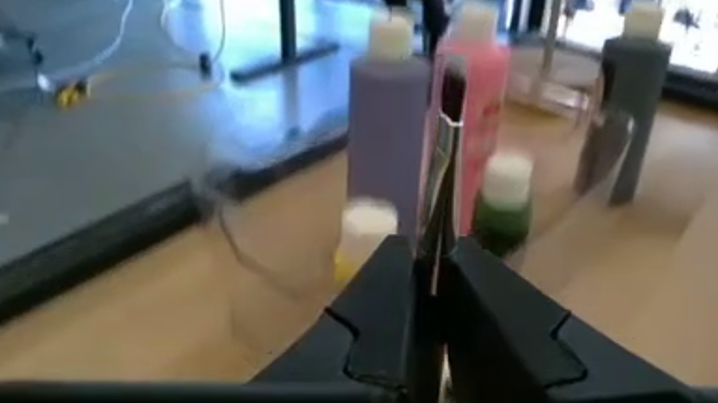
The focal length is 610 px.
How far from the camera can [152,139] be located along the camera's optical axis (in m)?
2.441

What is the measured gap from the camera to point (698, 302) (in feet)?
1.320

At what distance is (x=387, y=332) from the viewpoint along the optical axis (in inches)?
2.77

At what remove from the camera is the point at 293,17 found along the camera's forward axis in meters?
3.192

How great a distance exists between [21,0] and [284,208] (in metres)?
4.492

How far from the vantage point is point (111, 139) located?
2427mm

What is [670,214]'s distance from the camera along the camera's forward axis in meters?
0.492

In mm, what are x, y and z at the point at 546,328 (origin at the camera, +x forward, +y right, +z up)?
(72, 22, -15)

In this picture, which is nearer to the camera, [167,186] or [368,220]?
[368,220]

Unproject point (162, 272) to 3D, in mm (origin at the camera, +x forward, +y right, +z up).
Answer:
(416, -133, -48)

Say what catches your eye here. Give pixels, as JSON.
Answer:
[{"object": "thin brush handle", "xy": [437, 180]}]

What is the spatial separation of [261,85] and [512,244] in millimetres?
2752

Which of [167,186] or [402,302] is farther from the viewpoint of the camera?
[167,186]

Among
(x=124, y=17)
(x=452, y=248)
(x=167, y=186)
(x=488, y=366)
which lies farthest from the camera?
(x=124, y=17)

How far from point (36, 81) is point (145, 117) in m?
0.698

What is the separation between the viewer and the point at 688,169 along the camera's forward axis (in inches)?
22.04

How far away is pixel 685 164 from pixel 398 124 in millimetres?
349

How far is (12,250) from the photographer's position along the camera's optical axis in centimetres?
179.4
